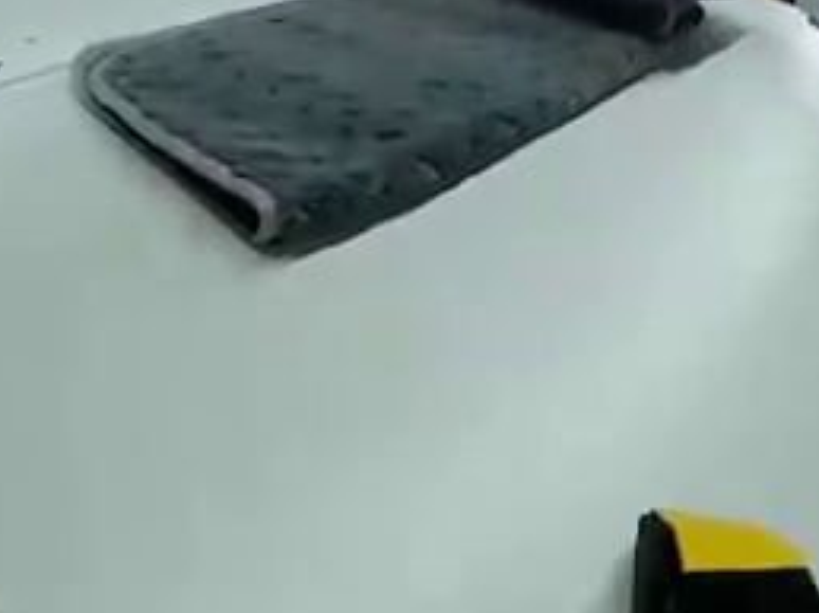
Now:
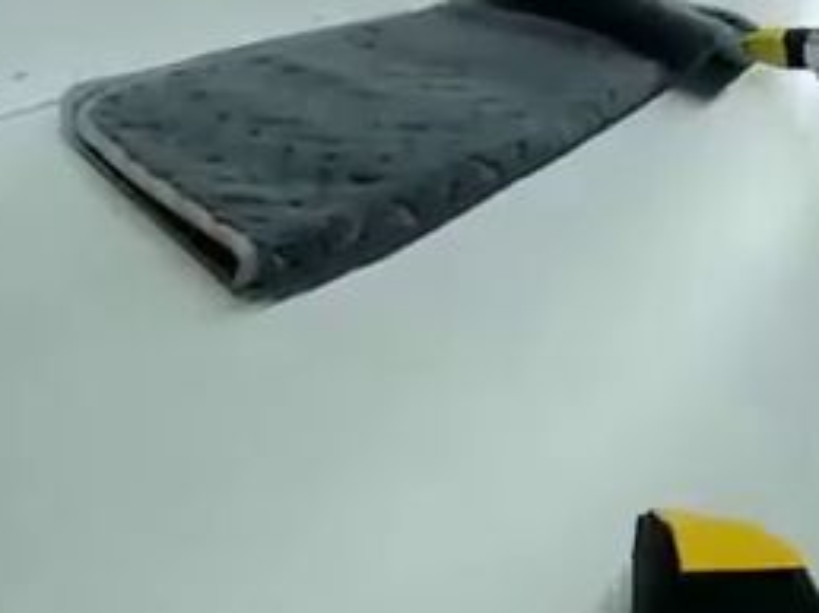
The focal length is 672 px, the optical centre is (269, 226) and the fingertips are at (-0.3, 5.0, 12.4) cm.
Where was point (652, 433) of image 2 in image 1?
[654, 415]
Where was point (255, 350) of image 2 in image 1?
[277, 309]
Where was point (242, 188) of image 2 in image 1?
[263, 145]
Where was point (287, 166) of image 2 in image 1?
[306, 123]
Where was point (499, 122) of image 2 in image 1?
[518, 80]
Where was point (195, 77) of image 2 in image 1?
[210, 37]
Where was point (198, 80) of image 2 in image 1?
[214, 40]
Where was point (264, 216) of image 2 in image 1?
[286, 172]
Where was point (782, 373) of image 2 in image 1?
[793, 348]
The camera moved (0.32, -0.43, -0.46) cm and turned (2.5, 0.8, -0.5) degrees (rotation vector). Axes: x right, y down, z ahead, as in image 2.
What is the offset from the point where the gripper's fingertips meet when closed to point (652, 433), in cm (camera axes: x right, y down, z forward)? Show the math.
Match in image 1: (654, 415)
Lens distortion: too large to triangulate
Depth ≈ 14.9 cm
Right of the camera ≈ 10.0 cm
Down from the camera ≈ 5.4 cm
From the fingertips = (right, down, depth) - fingertips = (10.0, 5.4, 14.9) - (-0.3, 5.0, 12.4) = (10.3, 0.4, 2.5) cm
Would the fingertips close on that exact spot? no
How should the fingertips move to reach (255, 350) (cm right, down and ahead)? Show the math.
Match in image 1: (277, 309)
Lens distortion: small
With the camera's turn undone = (277, 309) rotated by (-2.5, -0.8, 0.5) degrees = (267, 339)
Disparity in x = 267 - 255 = 12 px
Pixels from centre = 267 - 269 = -2 px
Depth = (focal length * move right - pixels from centre * move ahead) / disparity = (672 * 0.32 - (-2) * (-0.46)) / 12 = (215.04 - 0.92) / 12 = 214.12 / 12 = 17.8 cm
Right of the camera = (x - centre x) * depth / focal length = (255 - 269) * 17.8 / 672 = -0.4 cm
Down from the camera = (y - centre y) * depth / focal length = (350 - 226) * 17.8 / 672 = 3.3 cm
From the fingertips = (right, down, depth) - fingertips = (-0.4, 3.3, 17.8) - (-0.3, 5.0, 12.4) = (-0.1, -1.7, 5.4) cm
Would the fingertips close on that exact spot? no
